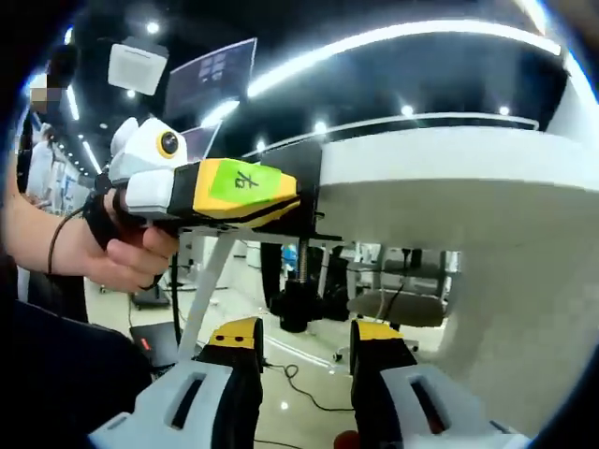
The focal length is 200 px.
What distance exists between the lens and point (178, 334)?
774 millimetres

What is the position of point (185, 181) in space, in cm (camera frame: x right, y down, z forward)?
(-6.2, -2.2, 8.4)

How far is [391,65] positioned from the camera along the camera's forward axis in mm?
1810

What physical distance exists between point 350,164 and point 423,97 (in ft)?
10.899

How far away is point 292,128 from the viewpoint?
365.7cm

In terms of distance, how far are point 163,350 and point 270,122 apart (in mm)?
3911

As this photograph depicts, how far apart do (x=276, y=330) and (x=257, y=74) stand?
3.013 m

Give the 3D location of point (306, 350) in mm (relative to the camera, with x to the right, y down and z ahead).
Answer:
(-15, 850, 1146)

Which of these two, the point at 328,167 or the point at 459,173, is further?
the point at 328,167

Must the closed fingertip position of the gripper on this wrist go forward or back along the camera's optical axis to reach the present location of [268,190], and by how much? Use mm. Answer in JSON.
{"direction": "back", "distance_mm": 39}

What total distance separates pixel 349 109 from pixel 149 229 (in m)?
3.505

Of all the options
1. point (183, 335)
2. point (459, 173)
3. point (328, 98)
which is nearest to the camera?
point (459, 173)

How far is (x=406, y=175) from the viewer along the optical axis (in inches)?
2.94

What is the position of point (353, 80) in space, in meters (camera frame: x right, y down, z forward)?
(0.646, -2.088, 2.256)

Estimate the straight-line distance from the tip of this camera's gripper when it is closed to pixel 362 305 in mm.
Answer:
894

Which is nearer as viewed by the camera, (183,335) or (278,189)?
(278,189)

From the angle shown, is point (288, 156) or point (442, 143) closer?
point (442, 143)

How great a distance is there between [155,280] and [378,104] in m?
3.434

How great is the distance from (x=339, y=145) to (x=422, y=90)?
3207mm

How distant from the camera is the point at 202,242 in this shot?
1961 mm

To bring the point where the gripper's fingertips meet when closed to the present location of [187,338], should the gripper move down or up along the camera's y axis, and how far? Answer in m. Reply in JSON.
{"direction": "down", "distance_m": 0.375}

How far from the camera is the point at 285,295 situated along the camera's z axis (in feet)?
0.406

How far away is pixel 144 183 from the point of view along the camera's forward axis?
8.0cm

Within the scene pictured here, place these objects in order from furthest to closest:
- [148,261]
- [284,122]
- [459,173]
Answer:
[284,122] > [148,261] > [459,173]

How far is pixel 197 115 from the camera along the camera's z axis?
2.538 ft

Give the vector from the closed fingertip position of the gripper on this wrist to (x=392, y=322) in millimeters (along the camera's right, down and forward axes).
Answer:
(391, 412, 677)

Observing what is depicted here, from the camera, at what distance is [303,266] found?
5.08 inches
